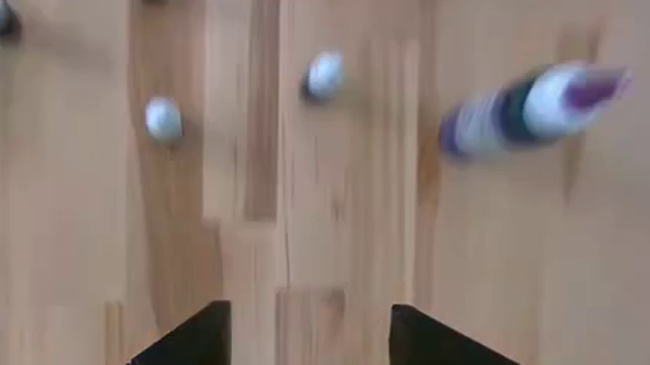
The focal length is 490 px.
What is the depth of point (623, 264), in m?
0.331
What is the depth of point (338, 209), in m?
0.302
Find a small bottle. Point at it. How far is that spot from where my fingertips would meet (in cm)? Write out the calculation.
Where the fingertips would meet: pixel (320, 329), depth ≈ 11.0 cm
Small bottle: pixel (541, 109), depth ≈ 22.1 cm
Forward = object depth - fingertip depth = 22.1 - 11.0 = 11.1 cm
Right of the fingertips ≈ 11.1 cm
Down from the fingertips ≈ -8.0 cm
Straight-line distance = sqrt(forward^2 + right^2 + down^2) = sqrt(11.1^2 + 11.1^2 + (-8.0)^2) = 17.6 cm
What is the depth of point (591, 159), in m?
0.324
